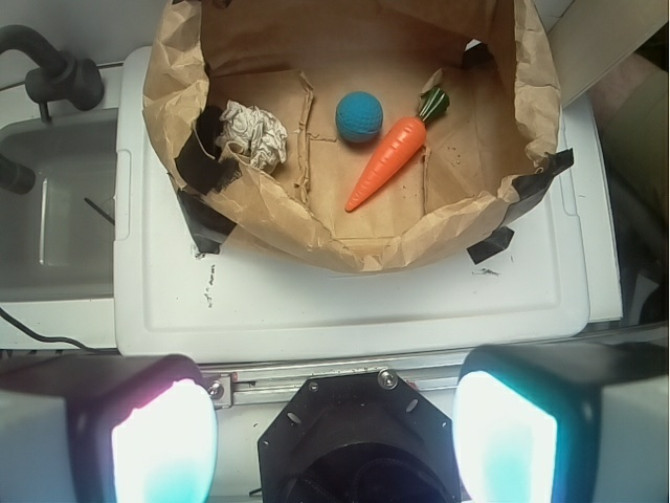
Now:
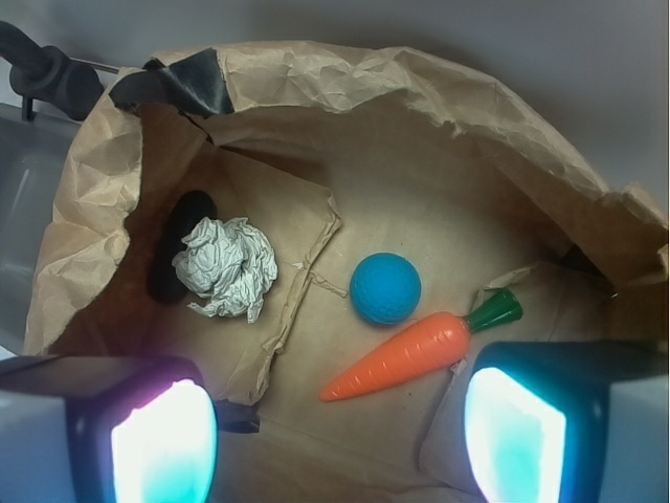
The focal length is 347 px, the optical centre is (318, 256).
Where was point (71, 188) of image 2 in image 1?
[164, 61]
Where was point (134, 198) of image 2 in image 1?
[202, 60]
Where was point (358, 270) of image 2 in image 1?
[339, 110]
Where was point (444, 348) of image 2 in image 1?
[413, 134]
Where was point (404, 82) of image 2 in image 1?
out of view
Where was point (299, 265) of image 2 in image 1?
[298, 131]
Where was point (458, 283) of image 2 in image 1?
[404, 104]
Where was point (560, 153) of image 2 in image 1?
out of view
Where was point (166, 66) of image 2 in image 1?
out of view
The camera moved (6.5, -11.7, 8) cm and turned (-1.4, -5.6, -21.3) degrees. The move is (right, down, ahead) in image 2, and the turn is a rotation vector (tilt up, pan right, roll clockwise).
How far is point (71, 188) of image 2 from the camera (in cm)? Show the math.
Same point in image 1: (164, 61)
Lens distortion: too large to triangulate
Depth ~ 11.9 cm
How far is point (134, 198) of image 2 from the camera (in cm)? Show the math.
Same point in image 1: (202, 60)
Lens distortion: small
Corrected for the turn = (202, 60) rotated by (1.4, 5.6, 21.3) degrees = (316, 30)
Disparity in x = 316 - 134 = 182 px
Pixels from centre = 316 - 318 = -2 px
Depth = (focal length * move right - pixels from centre * move ahead) / disparity = (347 * 6.5 - (-2) * 8) / 182 = (2255.5 - (-16)) / 182 = 2271.5 / 182 = 12.5 cm
